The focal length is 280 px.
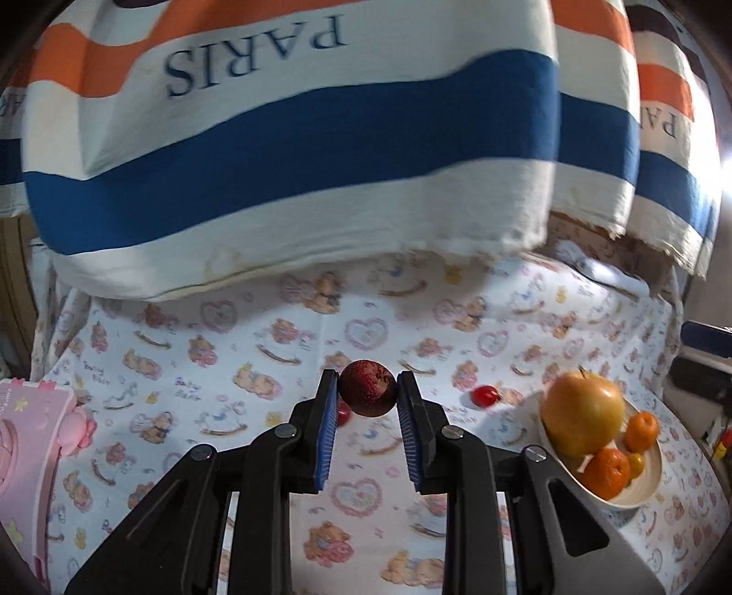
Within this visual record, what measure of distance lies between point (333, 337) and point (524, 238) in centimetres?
17.4

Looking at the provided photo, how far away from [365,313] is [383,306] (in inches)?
0.65

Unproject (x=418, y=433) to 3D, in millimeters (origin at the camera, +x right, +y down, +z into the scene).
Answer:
(16, 39, 79)

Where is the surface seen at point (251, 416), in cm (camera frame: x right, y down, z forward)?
(-9.8, 9.6, 21.7)

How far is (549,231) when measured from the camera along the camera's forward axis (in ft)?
1.110

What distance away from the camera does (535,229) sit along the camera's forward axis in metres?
0.123

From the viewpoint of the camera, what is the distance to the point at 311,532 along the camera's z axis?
135mm

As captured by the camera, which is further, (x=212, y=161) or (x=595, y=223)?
(x=595, y=223)

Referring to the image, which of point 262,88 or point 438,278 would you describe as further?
point 438,278

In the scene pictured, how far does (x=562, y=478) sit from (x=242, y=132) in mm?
213

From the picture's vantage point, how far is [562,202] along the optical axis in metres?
0.177

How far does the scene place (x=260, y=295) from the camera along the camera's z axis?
223mm

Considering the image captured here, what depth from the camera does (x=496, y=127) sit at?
105 mm

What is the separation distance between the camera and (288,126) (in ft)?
0.439

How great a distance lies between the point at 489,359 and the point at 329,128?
0.845 feet

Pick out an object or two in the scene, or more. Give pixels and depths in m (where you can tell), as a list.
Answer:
- white remote (609, 274)
- dark red round fruit (367, 388): 0.111 m
- pink box (28, 449)
- beige plate (650, 481)
- striped cloth printed PARIS (320, 137): 0.137 m
- yellow apple (583, 414): 0.163 m

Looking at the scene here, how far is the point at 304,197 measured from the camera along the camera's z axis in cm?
14.8

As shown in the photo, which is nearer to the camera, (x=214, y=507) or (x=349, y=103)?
(x=214, y=507)
